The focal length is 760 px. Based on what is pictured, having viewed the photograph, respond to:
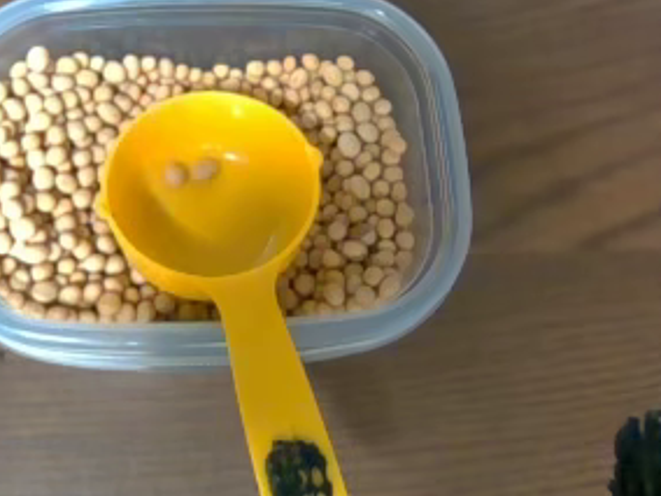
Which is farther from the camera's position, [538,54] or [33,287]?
[538,54]

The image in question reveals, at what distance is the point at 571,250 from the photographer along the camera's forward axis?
32.7 centimetres

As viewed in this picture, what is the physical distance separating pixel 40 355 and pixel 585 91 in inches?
10.21

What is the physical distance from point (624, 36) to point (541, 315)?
139 mm

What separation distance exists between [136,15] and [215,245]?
0.259ft

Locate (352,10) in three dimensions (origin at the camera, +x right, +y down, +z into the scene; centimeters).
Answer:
(0.6, -7.7, 25.0)

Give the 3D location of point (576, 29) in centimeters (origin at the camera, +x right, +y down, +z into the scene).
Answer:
(10.7, -9.8, 36.0)

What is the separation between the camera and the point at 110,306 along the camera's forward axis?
220 millimetres

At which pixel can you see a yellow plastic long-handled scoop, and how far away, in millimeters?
[247, 310], 209 millimeters

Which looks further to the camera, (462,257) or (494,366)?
(494,366)

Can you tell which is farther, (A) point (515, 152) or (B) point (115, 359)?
(A) point (515, 152)

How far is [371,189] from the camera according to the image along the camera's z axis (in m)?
0.256

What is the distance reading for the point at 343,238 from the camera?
250mm

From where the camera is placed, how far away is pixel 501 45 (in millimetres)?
349

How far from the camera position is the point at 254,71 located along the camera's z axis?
0.260m

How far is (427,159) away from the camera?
0.249m

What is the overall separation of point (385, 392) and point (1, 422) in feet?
0.474

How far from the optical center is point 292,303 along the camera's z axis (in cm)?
23.8
